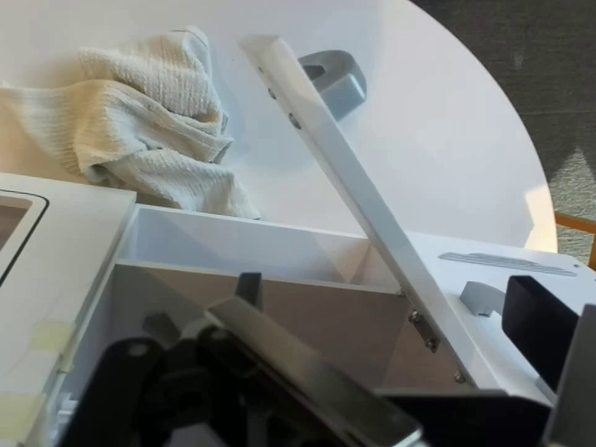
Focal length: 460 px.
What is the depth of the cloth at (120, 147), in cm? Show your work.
Actual size: about 16.7 cm
Opposite edges: (62, 165), (227, 116)
Size in pixels = sqrt((227 - 62)^2 + (165 - 116)^2) = 172 px
Distance from the camera = focal length * actual size / size in pixels = 460 * 16.7 / 172 = 44.7 cm
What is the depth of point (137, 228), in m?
0.43
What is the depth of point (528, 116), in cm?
131.8
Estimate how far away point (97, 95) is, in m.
0.41
